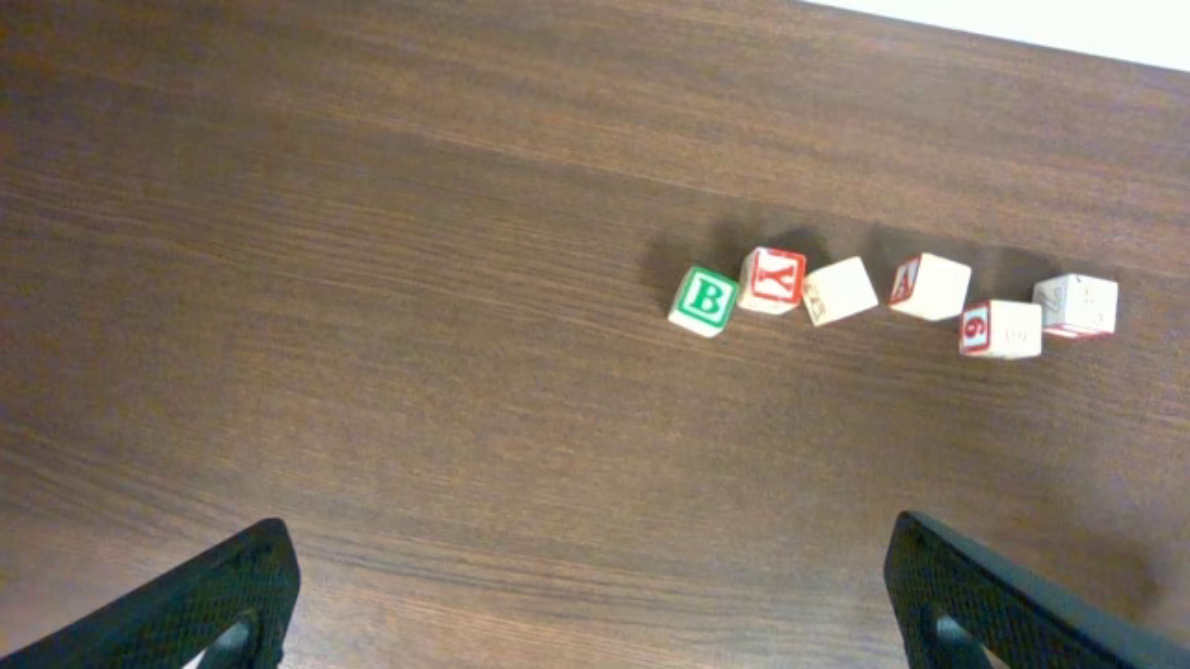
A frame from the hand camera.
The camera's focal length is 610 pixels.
The camera sees the pale block at (837, 287) at a depth of 35.2cm.
A grasp on the pale block at (837, 287) requires a jaw opening of about 3.6cm.
The red-lettered cube at (774, 268) is approximately 3.5cm in width.
Looking through the camera, the red-lettered cube at (774, 268) is about 35.2cm away.
